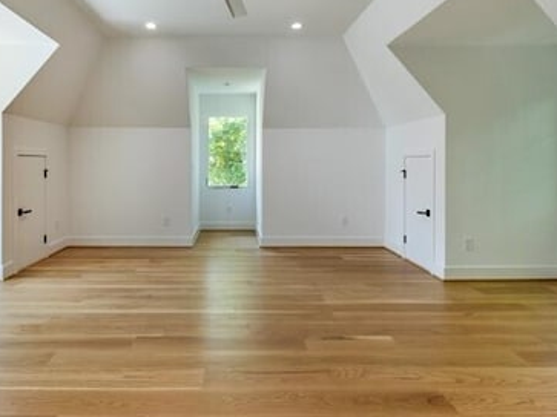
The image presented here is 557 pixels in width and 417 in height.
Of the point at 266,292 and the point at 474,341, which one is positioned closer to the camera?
the point at 474,341

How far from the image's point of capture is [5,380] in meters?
2.22

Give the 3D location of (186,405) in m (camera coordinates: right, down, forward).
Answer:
(-0.45, 0.93, 2.09)

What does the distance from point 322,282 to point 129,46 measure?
3.53m

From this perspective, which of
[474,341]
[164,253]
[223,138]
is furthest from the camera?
[223,138]

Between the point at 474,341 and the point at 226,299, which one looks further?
the point at 226,299

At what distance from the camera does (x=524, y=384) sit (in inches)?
97.2

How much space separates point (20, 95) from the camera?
13.0 feet

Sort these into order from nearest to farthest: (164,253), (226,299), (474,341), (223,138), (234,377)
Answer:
(234,377) → (474,341) → (226,299) → (164,253) → (223,138)

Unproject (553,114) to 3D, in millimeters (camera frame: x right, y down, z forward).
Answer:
(2705, -966, 4473)

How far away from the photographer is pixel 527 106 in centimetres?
445

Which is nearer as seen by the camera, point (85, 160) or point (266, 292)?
point (266, 292)

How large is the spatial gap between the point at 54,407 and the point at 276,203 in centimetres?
419

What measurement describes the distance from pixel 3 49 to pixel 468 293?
16.2 feet

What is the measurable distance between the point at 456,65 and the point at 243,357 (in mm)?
3452

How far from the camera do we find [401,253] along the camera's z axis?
5.56 metres

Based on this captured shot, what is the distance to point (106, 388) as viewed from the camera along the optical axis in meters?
2.20

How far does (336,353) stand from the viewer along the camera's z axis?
2.73 m

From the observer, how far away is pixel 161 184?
231 inches

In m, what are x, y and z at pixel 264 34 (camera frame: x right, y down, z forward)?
(-0.17, -2.03, 4.75)

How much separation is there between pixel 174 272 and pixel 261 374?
7.98 ft

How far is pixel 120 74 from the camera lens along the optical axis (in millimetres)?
5058

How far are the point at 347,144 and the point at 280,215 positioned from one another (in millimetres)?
1350
